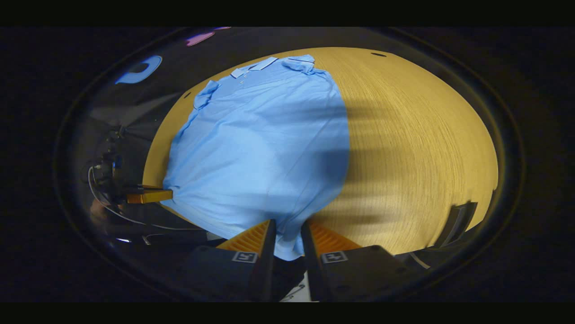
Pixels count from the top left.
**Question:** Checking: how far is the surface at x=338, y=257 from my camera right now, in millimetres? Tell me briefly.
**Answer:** Depth: 62 millimeters.

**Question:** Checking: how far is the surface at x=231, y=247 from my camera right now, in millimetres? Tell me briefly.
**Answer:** Depth: 82 millimeters.

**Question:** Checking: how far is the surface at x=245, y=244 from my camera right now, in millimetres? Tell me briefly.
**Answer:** Depth: 90 millimeters.

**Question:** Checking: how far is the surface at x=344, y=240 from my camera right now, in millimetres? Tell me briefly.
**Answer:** Depth: 92 millimeters.

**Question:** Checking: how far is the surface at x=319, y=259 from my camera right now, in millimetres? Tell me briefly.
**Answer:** Depth: 64 millimeters.

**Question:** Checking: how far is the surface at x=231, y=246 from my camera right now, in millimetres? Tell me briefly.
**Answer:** Depth: 84 millimeters.

